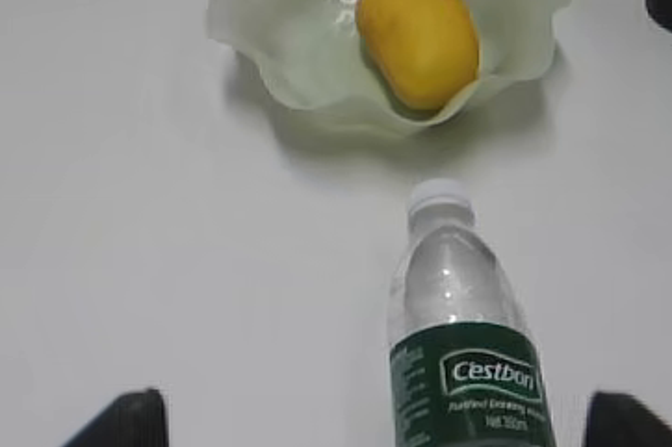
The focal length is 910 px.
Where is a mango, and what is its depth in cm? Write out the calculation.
Position in the image: (414, 23)
Edges: (371, 58), (467, 6)
Span in pixels = √((467 - 371)² + (58 - 6)²) = 109 px
True span ≈ 6.3 cm
Depth = focal length · true span / span in pixels = 910 · 6.3 / 109 = 52.6 cm
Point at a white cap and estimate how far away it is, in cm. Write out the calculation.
Position in the image: (435, 191)
Edges: (408, 198), (468, 197)
Span in pixels = √((468 - 408)² + (198 - 197)²) = 60 px
True span ≈ 2.8 cm
Depth = focal length · true span / span in pixels = 910 · 2.8 / 60 = 42.5 cm
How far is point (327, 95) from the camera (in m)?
0.541
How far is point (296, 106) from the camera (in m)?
0.476
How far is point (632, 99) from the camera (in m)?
0.547
